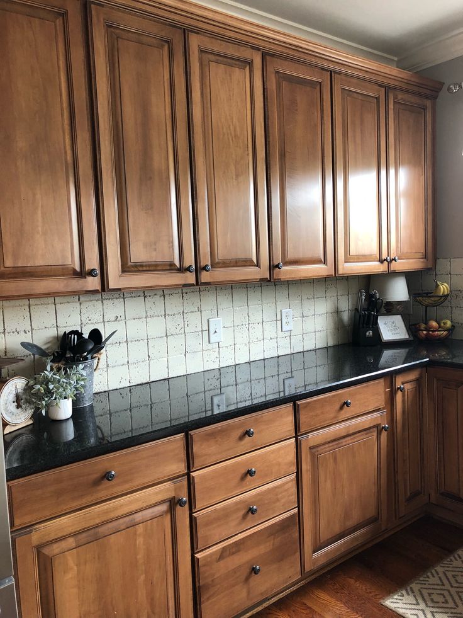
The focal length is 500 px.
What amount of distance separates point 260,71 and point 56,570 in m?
2.03

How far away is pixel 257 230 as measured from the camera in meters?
2.19

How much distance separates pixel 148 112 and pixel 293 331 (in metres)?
1.42

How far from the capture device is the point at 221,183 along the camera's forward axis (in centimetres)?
206

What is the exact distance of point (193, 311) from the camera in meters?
2.39

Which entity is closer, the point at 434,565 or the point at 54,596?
the point at 54,596

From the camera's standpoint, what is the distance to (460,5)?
98.9 inches

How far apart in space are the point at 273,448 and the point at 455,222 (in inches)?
74.6

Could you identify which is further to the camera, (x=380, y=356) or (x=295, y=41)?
(x=380, y=356)

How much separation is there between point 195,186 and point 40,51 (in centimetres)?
70

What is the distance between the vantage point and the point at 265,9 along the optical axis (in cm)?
249

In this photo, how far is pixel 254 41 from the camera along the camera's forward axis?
6.98ft

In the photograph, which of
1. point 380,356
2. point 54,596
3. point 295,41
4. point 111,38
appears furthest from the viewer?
point 380,356

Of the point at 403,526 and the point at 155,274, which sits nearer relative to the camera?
the point at 155,274

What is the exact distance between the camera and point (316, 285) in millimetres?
2881

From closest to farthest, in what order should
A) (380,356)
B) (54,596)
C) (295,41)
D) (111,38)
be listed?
(54,596) → (111,38) → (295,41) → (380,356)

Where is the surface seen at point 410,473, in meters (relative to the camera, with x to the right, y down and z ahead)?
(0.91, 0.84, 2.55)

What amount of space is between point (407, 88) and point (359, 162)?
606 mm

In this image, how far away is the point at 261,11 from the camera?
2518mm

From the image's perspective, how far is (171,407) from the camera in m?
1.88

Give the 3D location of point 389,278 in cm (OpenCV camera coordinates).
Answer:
(95, -18, 300)

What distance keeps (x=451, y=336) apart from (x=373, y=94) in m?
1.49

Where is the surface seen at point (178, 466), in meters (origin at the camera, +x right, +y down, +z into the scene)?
(-0.18, 0.53, 1.69)
